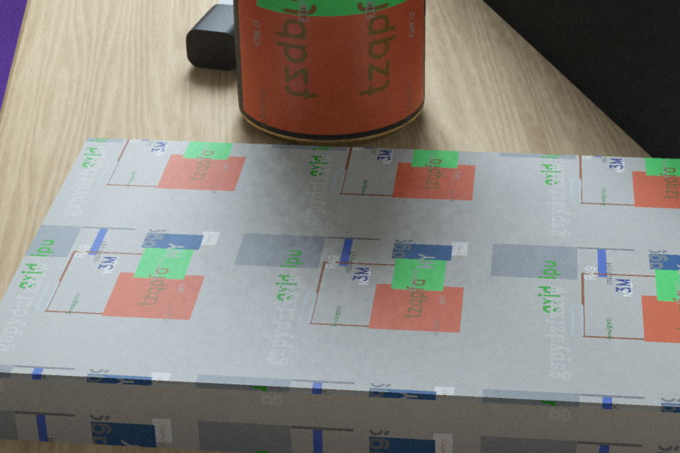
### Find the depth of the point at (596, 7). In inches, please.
23.4

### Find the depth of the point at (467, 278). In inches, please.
18.5

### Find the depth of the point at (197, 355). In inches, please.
17.3

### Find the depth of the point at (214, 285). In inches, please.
18.4

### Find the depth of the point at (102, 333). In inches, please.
17.7

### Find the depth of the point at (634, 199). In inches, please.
19.9

